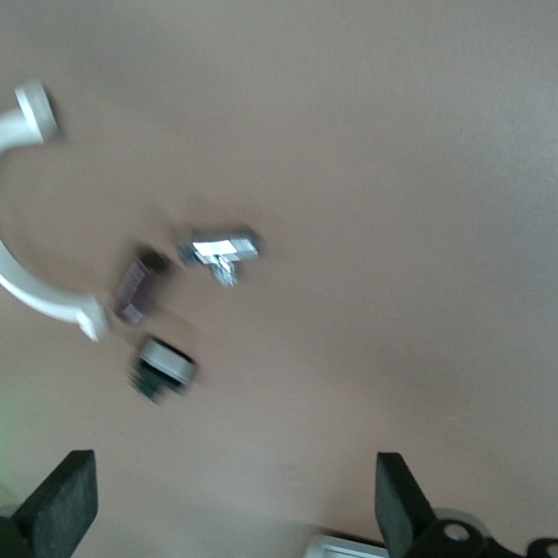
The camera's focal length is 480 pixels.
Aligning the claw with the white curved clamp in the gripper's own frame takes 15.3 centimeters left and 16.7 centimeters up.
